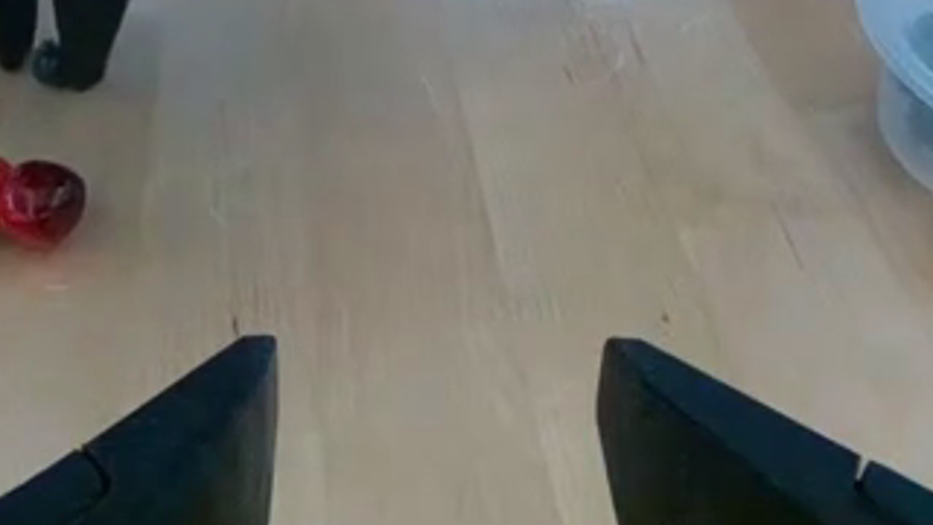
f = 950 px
Jaw opening for the red cherry near column 42, row 193 (centimeters)?
Answer:
2.1 cm or so.
